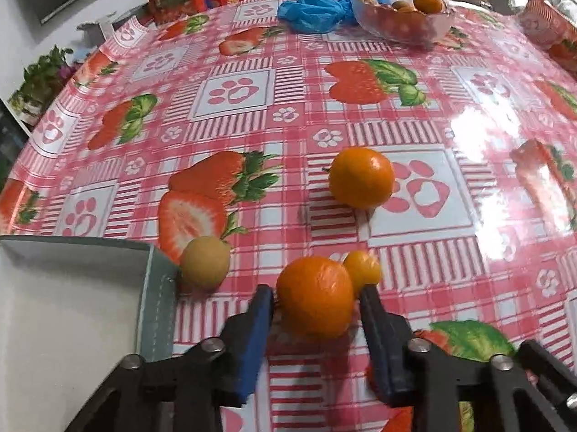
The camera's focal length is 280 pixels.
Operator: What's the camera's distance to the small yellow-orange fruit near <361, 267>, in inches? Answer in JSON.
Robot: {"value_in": 4.9}
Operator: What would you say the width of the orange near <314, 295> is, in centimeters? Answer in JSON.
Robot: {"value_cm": 3.0}
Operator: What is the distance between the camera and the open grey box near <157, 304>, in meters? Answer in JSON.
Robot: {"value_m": 0.115}
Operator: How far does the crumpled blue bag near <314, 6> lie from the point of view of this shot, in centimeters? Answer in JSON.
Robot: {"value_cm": 27.3}
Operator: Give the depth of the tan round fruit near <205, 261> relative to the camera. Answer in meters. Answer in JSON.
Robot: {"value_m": 0.129}
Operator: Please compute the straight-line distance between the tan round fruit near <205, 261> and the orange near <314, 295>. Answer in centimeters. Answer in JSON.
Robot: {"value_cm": 6.2}
